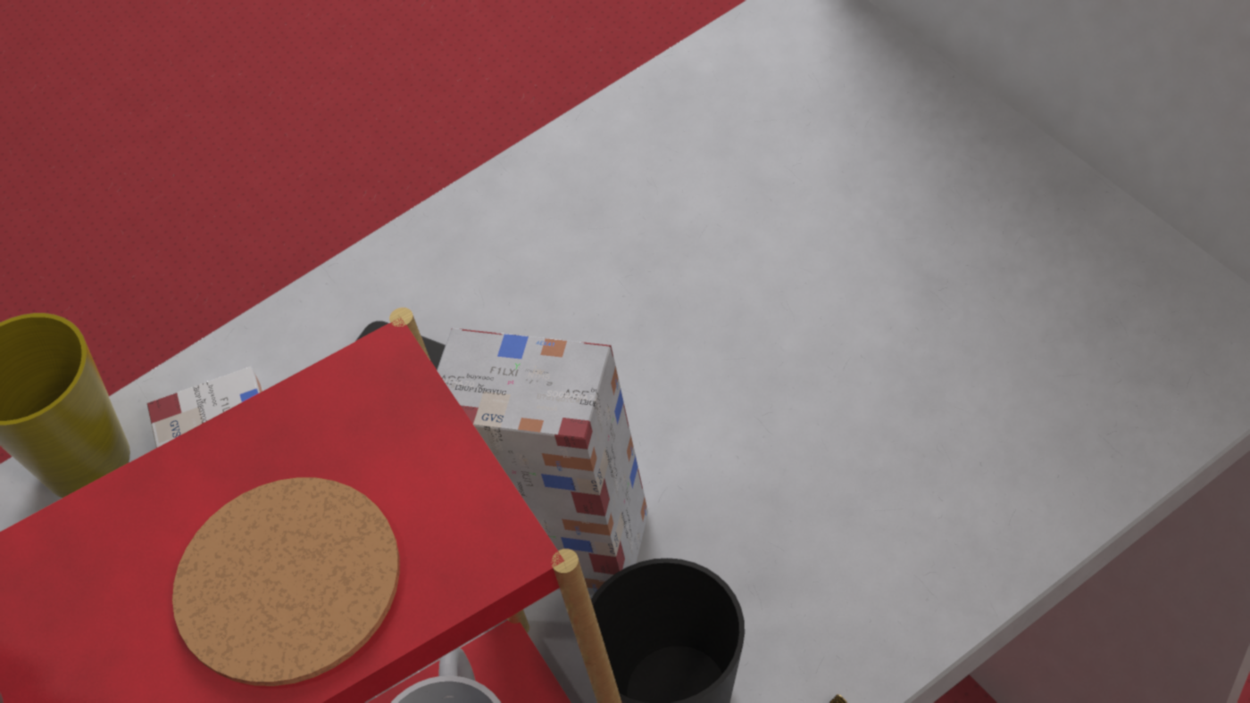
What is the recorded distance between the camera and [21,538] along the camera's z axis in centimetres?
73.1

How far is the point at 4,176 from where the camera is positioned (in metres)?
2.683

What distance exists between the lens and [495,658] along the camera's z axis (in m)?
1.003

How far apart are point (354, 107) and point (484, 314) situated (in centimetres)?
157.3

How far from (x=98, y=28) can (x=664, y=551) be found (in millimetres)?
2142

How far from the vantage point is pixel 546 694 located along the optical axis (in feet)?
3.234

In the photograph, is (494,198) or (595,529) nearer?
(595,529)

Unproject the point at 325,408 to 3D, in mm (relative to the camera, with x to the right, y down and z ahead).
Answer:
(-134, 25, 752)

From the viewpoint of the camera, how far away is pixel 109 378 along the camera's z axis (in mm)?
2413

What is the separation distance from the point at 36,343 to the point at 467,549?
1.702 ft

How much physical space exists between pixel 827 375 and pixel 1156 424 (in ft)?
0.690

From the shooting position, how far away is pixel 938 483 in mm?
1056

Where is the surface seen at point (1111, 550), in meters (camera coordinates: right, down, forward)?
(0.297, 0.122, 1.028)

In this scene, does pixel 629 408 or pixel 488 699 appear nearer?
pixel 488 699

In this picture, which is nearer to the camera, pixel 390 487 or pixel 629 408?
pixel 390 487

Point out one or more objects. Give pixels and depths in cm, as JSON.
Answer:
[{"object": "coaster", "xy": [286, 582], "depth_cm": 69.7}]

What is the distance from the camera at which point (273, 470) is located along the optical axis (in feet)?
2.412

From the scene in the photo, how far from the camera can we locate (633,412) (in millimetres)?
1116
